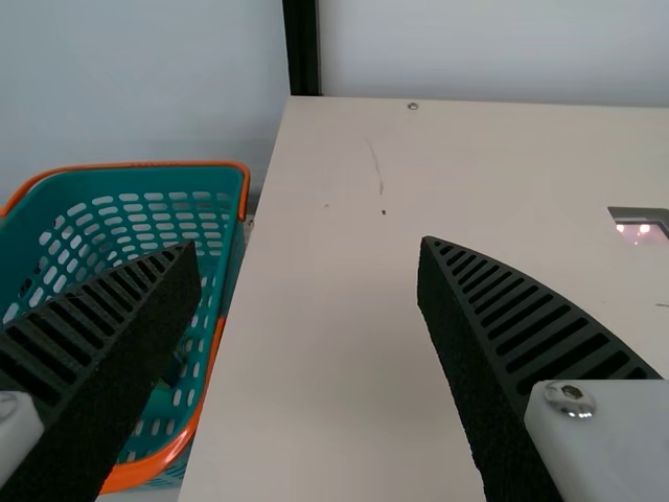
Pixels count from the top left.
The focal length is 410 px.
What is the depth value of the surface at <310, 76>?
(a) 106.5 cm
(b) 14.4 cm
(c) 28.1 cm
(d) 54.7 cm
d
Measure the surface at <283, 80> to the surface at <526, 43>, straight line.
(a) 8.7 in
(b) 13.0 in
b
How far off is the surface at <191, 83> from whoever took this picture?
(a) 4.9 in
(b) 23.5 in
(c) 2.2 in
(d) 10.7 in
b
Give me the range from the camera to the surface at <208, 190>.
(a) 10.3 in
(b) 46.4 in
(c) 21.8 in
c
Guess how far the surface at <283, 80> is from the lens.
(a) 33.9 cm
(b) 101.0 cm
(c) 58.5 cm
c
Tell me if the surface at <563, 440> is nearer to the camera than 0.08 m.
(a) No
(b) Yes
b
